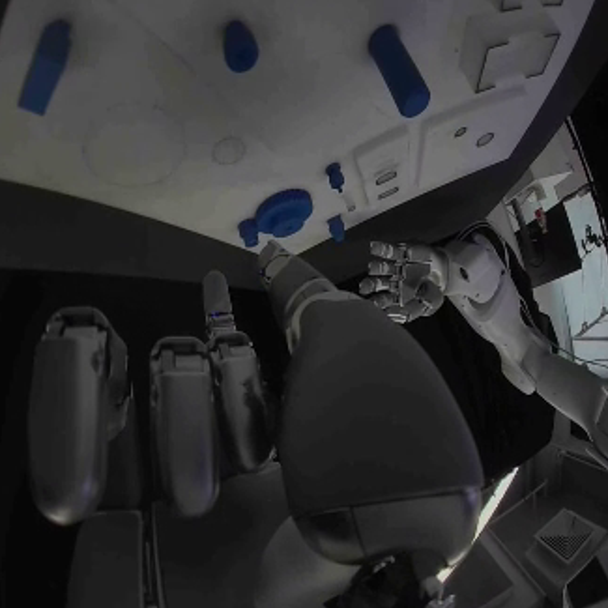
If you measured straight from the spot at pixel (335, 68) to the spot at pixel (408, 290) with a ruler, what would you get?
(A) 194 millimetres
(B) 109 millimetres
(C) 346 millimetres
C
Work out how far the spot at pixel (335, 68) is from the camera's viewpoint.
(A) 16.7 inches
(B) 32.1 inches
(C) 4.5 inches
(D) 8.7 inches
C
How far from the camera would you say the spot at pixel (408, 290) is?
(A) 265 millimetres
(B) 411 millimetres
B
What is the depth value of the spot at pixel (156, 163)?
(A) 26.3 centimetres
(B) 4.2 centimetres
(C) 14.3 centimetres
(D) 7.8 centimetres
C
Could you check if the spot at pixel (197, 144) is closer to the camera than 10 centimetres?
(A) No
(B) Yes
A
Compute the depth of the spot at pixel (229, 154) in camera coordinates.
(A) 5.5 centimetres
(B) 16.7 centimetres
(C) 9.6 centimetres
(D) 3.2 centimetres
B
